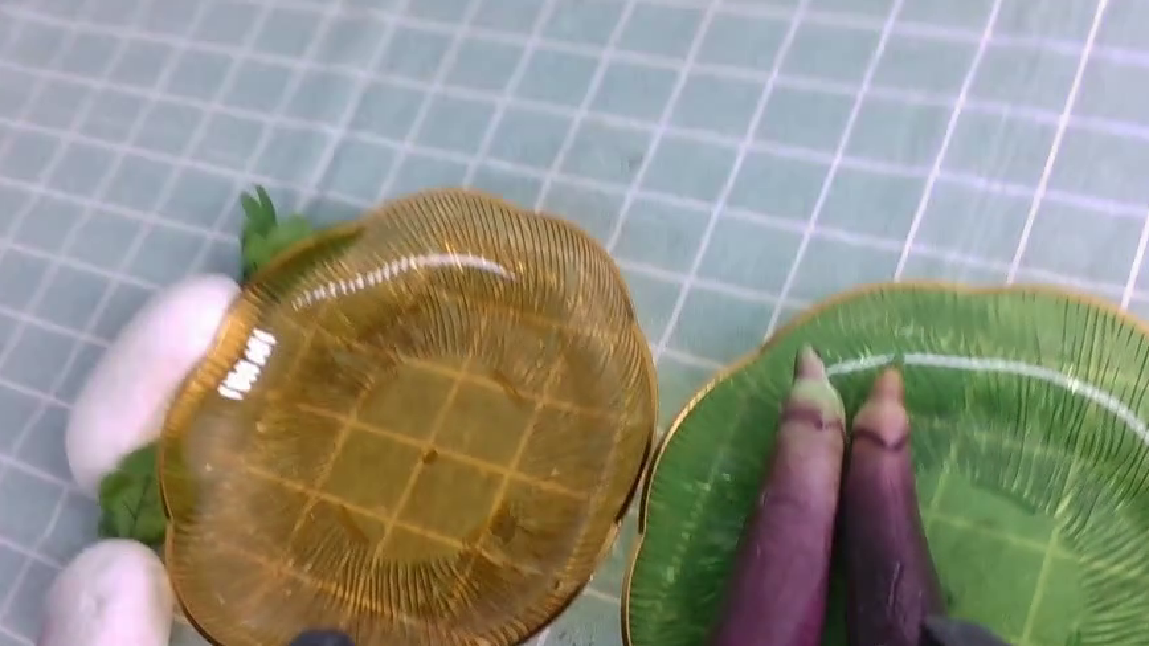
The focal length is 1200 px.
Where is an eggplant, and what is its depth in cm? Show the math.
Pixel: (763, 645)
Edges: (741, 540), (830, 568)
Span in the image = √((830 − 741)² + (568 − 540)²) = 93 px
Physical span ≈ 3.7 cm
Distance from the camera = focal length × physical span / span in the image = 1200 × 3.7 / 93 = 47.7 cm
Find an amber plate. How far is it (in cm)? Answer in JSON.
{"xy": [411, 420], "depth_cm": 59.9}
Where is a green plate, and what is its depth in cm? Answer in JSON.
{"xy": [1116, 532], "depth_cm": 47.7}
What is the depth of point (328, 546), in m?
0.581
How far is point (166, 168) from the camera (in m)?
0.724
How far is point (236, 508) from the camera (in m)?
0.597
